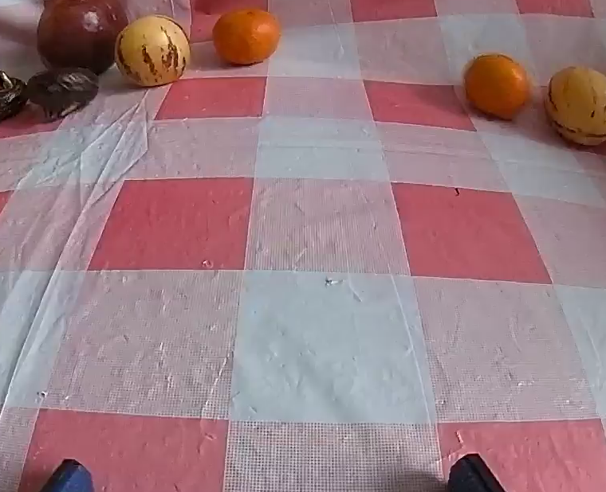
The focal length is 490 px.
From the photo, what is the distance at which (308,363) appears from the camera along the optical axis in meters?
0.138

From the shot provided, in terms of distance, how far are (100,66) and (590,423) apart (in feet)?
1.070

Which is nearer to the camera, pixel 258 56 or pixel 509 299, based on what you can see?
pixel 509 299

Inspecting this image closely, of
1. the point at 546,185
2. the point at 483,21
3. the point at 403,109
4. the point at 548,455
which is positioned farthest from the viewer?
the point at 483,21

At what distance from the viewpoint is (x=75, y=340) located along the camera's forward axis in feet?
0.460

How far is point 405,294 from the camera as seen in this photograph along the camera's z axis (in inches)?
6.27

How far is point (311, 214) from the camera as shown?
188 millimetres

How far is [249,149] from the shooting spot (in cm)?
22.3

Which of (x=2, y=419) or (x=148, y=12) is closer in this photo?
(x=2, y=419)

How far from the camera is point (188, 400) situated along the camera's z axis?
5.00 inches

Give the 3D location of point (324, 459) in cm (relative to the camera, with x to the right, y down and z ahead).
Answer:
(0.6, 5.4, 11.6)

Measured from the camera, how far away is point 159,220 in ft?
0.603

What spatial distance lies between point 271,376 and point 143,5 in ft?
0.974

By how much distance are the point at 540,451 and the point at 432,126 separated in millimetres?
176

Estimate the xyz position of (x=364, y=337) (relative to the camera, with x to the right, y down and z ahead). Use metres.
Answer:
(0.019, 0.027, 0.146)

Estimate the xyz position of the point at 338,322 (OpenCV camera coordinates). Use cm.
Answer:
(1.1, 2.3, 14.9)

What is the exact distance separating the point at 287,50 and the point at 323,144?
11.8 cm

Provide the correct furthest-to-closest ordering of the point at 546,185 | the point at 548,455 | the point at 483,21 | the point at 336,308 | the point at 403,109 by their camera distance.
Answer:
the point at 483,21 → the point at 403,109 → the point at 546,185 → the point at 336,308 → the point at 548,455

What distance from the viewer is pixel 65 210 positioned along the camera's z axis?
7.45 inches

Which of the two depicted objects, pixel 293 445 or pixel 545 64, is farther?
pixel 545 64

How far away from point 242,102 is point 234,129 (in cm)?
3.2

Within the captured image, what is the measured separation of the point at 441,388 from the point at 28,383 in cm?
12.4

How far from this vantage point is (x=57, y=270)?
0.164m
